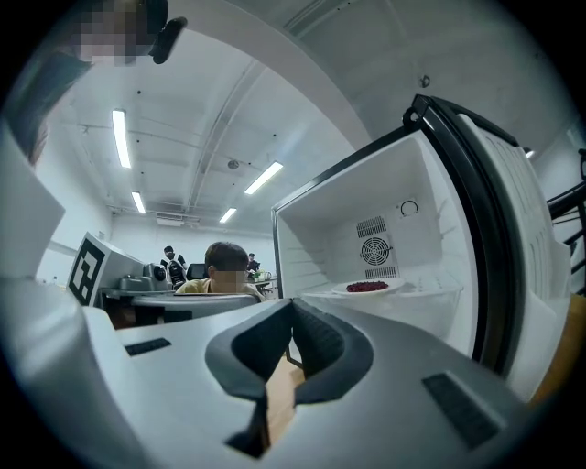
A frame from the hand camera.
<question>Tell me the distance between the surface at (173, 223) and the surface at (298, 245). (in m)</question>
<answer>5.33 m</answer>
<question>Between the surface at (182, 213) and the surface at (247, 227), how far is it? (in m)</question>
<answer>2.41 m</answer>
<question>Tell me the distance from the viewpoint to the surface at (173, 223). (in m)</question>
<answer>3.82 m</answer>
<question>If I drew a straight line from the surface at (351, 195) to the surface at (211, 187), how long would it be? (in m)</question>
<answer>4.12 m</answer>
